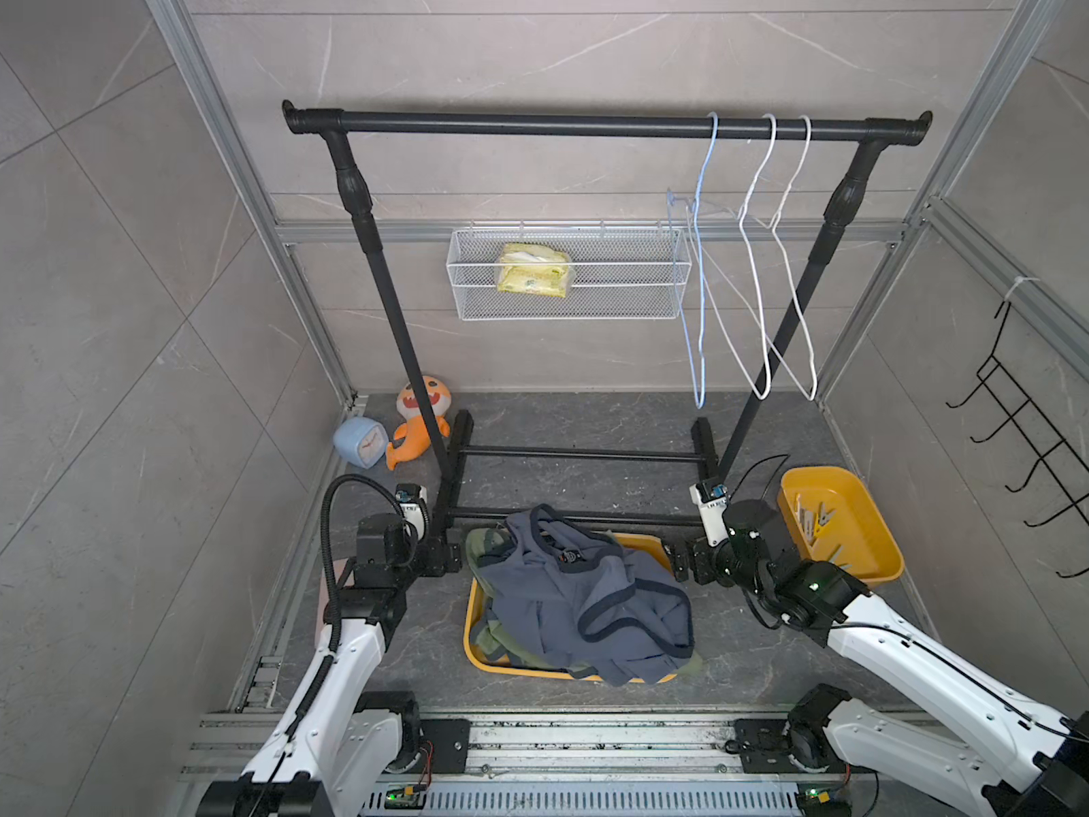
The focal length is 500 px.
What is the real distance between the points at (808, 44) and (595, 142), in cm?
33.6
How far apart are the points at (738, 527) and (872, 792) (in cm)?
47.3
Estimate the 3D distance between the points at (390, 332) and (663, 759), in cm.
75.7
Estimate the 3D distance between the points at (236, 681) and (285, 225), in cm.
82.4
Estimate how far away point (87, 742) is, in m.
0.60
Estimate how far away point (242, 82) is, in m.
0.77
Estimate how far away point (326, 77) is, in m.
0.76
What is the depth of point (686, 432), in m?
1.16
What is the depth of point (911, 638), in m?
0.49
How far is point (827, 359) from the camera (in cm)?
119.2
